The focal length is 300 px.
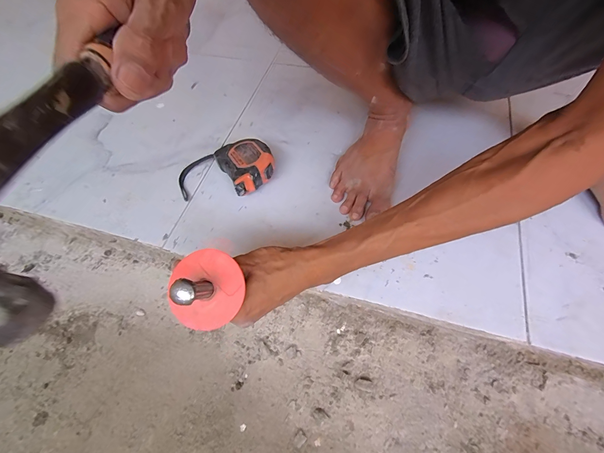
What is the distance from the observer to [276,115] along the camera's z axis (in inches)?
23.70

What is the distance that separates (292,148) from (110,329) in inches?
16.18

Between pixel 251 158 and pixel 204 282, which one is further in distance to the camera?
pixel 251 158

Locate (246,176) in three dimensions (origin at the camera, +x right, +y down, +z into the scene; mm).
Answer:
(-84, -77, 463)

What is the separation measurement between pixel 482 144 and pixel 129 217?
0.646 meters

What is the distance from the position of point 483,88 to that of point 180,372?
20.99 inches

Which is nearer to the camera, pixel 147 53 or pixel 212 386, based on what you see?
pixel 147 53

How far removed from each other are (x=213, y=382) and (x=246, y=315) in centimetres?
16.5

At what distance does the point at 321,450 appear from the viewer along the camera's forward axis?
36.1cm

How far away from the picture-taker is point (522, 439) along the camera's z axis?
1.173 ft

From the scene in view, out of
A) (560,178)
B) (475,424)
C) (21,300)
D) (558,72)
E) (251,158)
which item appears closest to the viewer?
(21,300)

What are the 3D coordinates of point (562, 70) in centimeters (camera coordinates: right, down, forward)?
(27.7, -16.6, 32.3)

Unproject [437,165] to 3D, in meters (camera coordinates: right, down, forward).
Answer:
(0.273, -0.123, 0.612)

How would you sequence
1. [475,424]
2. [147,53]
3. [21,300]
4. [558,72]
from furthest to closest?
[475,424]
[558,72]
[147,53]
[21,300]

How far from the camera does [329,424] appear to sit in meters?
0.375

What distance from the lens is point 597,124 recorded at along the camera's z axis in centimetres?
22.9

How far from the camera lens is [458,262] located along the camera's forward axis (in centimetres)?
42.0

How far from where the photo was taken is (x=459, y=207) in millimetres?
280

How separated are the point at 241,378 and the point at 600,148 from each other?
44.1 centimetres

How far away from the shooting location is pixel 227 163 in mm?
480

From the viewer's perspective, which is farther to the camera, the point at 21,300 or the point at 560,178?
the point at 560,178

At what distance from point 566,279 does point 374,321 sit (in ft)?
0.826

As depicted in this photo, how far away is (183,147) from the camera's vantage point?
58.4 centimetres
